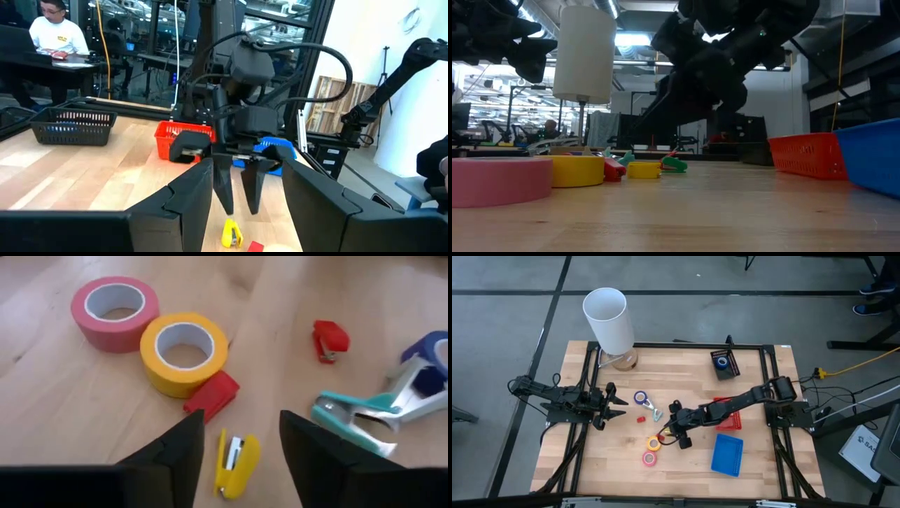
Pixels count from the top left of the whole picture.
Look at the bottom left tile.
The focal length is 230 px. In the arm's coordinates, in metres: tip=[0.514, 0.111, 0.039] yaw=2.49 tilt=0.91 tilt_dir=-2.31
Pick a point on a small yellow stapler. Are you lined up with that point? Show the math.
Small yellow stapler: pixel (234, 459)
Spot straight below the gripper: (232, 442)
Error right in the picture ≈ 0.001 m
Error up in the picture ≈ -0.010 m
Picture right, in the arm's axes = (cos(yaw), sin(yaw)) = (cos(2.49), sin(2.49)) = (-0.795, 0.606)
Picture up, in the arm's axes = (-sin(yaw), cos(yaw)) = (-0.606, -0.795)
Move = error right × picture right + error up × picture up = 0.001 × (-0.795, 0.606) + (-0.010) × (-0.606, -0.795) = (0.005, 0.009) m
Target = tip + move = (0.514, 0.111) + (0.005, 0.009) = (0.519, 0.120) m
Distance to move = √(0.005² + 0.009²) = 0.010 m
Lined up (within 0.02 m)? 0.010 < 0.02, so yes
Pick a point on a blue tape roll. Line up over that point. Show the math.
Blue tape roll: pixel (432, 370)
Spot straight below the gripper: (232, 442)
Error right in the picture ≈ 0.162 m
Error up in the picture ≈ 0.061 m
Picture right, in the arm's axes = (cos(yaw), sin(yaw)) = (cos(2.49), sin(2.49)) = (-0.795, 0.606)
Picture up, in the arm's axes = (-sin(yaw), cos(yaw)) = (-0.606, -0.795)
Move = error right × picture right + error up × picture up = 0.162 × (-0.795, 0.606) + 0.061 × (-0.606, -0.795) = (-0.166, 0.050) m
Target = tip + move = (0.514, 0.111) + (-0.166, 0.050) = (0.348, 0.161) m
Distance to move = √((-0.166)² + 0.050²) = 0.173 m
Lined up before moving (within 0.02 m)? 0.173 ≥ 0.02, so no
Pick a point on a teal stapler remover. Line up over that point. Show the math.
Teal stapler remover: pixel (339, 422)
Spot straight below the gripper: (232, 442)
Error right in the picture ≈ 0.075 m
Error up in the picture ≈ 0.016 m
Picture right, in the arm's axes = (cos(yaw), sin(yaw)) = (cos(2.49), sin(2.49)) = (-0.795, 0.606)
Picture up, in the arm's axes = (-sin(yaw), cos(yaw)) = (-0.606, -0.795)
Move = error right × picture right + error up × picture up = 0.075 × (-0.795, 0.606) + 0.016 × (-0.606, -0.795) = (-0.069, 0.033) m
Target = tip + move = (0.514, 0.111) + (-0.069, 0.033) = (0.445, 0.144) m
Distance to move = √((-0.069)² + 0.033²) = 0.076 m
Lined up before moving (within 0.02 m)? 0.076 ≥ 0.02, so no
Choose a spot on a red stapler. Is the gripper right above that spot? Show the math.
Red stapler: pixel (212, 396)
Spot straight below the gripper: (232, 442)
Error right in the picture ≈ -0.014 m
Error up in the picture ≈ 0.028 m
Picture right, in the arm's axes = (cos(yaw), sin(yaw)) = (cos(2.49), sin(2.49)) = (-0.795, 0.606)
Picture up, in the arm's axes = (-sin(yaw), cos(yaw)) = (-0.606, -0.795)
Move = error right × picture right + error up × picture up = -0.014 × (-0.795, 0.606) + 0.028 × (-0.606, -0.795) = (-0.006, -0.031) m
Target = tip + move = (0.514, 0.111) + (-0.006, -0.031) = (0.508, 0.080) m
Distance to move = √((-0.006)² + (-0.031)²) = 0.032 m
Lined up (within 0.02 m)? 0.032 ≥ 0.02, so no
